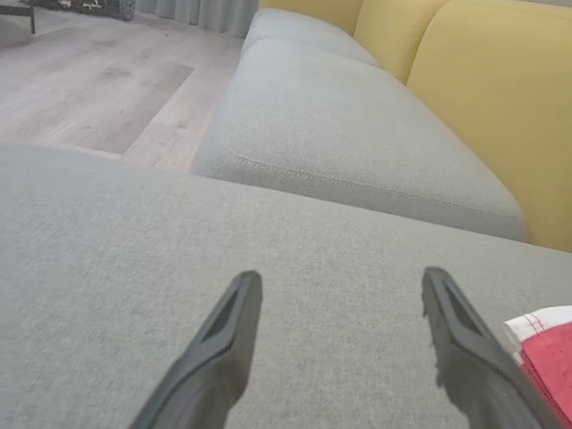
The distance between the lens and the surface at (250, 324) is 92 mm.
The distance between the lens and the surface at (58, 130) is 1328 mm.
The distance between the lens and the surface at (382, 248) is 366 mm.
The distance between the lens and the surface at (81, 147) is 1252 mm.
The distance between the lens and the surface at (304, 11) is 2699 mm.
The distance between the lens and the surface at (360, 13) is 2585 mm.
